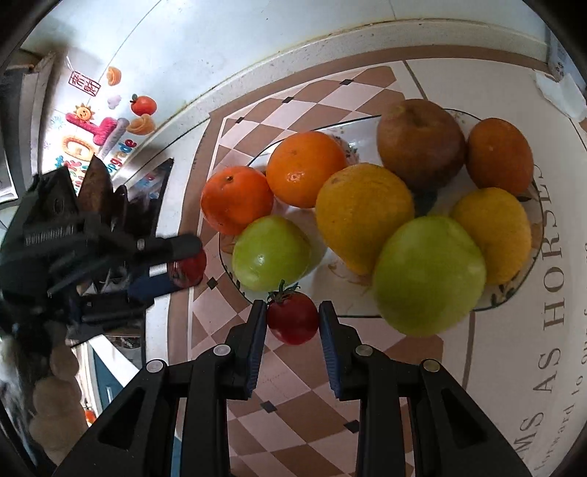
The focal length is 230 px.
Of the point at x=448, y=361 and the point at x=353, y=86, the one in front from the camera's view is the point at x=448, y=361.
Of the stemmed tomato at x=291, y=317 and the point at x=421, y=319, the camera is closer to the point at x=421, y=319.
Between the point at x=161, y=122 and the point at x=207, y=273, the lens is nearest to the point at x=207, y=273.
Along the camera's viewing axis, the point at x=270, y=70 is 26.0 centimeters out.
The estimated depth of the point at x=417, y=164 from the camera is 11.1 centimeters.
